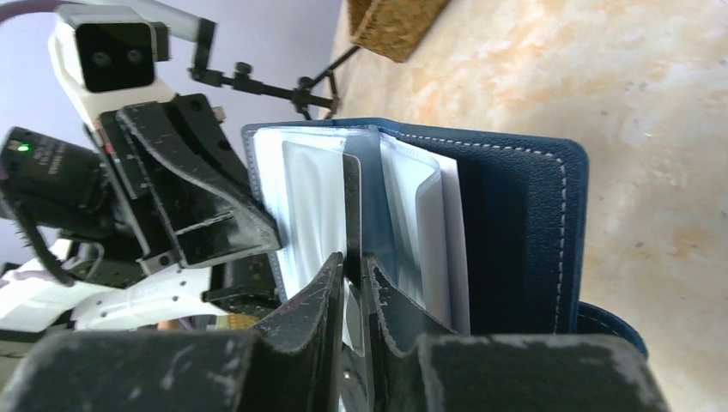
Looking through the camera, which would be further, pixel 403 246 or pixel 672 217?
pixel 672 217

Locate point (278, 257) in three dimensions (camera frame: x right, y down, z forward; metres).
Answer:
(-0.045, 0.026, 0.194)

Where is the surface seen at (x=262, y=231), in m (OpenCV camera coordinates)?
(-0.051, 0.011, 0.187)

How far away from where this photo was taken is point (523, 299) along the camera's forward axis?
0.380ft

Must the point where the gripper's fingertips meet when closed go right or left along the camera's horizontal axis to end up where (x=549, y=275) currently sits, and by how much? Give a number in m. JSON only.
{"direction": "right", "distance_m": 0.057}

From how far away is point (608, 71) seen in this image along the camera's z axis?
0.613 ft

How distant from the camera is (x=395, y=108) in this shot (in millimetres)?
398

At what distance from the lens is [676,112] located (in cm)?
15.7

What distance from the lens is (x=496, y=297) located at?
0.12 m

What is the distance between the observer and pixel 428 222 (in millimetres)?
119

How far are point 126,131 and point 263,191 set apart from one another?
0.10m

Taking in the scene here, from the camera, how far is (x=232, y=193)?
19.4cm

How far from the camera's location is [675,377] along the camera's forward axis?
0.490ft

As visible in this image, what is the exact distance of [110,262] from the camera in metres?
0.31

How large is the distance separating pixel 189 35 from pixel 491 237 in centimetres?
47.0

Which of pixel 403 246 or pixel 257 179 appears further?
pixel 257 179

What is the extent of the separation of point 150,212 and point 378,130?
0.17 meters

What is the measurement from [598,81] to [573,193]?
0.435 ft

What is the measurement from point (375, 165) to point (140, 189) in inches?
6.04

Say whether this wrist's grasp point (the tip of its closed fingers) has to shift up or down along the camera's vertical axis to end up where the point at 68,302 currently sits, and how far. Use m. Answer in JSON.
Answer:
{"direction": "down", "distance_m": 0.081}

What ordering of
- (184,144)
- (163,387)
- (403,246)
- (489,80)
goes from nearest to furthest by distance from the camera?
(163,387), (403,246), (184,144), (489,80)

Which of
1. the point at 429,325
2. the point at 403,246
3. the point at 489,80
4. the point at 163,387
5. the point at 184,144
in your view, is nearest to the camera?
the point at 163,387

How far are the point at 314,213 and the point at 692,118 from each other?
0.16 m

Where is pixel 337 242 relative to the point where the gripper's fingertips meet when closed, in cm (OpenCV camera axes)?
(-0.7, -0.7, 0.1)

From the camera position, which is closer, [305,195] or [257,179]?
[305,195]

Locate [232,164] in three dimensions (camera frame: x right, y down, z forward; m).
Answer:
(-0.076, -0.026, 0.214)

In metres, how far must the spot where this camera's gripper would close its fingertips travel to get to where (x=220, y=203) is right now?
0.10
